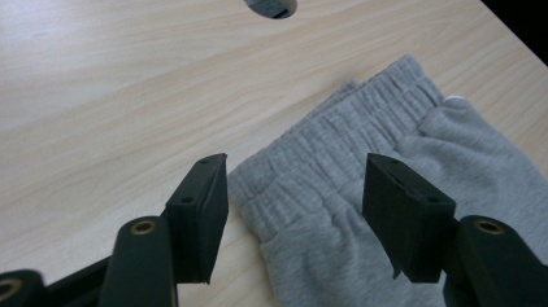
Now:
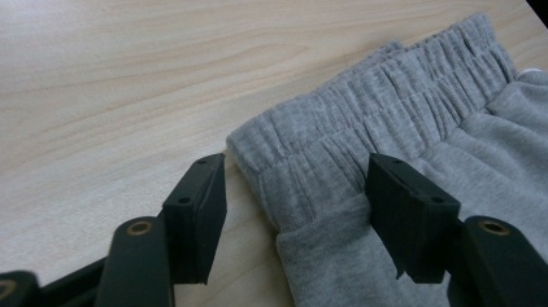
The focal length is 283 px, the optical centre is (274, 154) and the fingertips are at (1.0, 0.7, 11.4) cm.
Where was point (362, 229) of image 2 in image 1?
[331, 237]
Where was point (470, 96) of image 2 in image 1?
[403, 123]
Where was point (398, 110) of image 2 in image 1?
[339, 145]
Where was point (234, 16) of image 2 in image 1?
[224, 82]
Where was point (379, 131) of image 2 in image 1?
[328, 162]
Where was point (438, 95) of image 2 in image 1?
[374, 127]
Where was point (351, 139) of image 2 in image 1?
[306, 171]
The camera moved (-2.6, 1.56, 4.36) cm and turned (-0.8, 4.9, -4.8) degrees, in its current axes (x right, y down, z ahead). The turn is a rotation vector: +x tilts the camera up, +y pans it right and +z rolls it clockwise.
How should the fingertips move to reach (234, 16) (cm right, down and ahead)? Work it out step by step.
Same point in image 1: (224, 82)
Lens distortion: small
Corrected for the turn = (224, 82) rotated by (0.8, -4.9, 4.8) degrees = (205, 71)
Shift in y = 71 - 16 = 55 px
Pixels from centre = 71 - 154 = -83 px
Depth = (focal length * move down - pixels from centre * move ahead) / shift = (283 * 1.56 - (-83) * 4.36) / 55 = (441.48 - (-361.88)) / 55 = 803.36 / 55 = 14.6 cm
Right of the camera = (x - centre x) * depth / focal length = (234 - 274) * 14.6 / 283 = -2.1 cm
Down from the camera = (y - centre y) * depth / focal length = (16 - 154) * 14.6 / 283 = -7.1 cm
Offset = (right, down, depth) - fingertips = (-2.1, -7.1, 14.6) - (1.0, 0.7, 11.4) = (-3.1, -7.8, 3.2) cm
Between the fingers? no
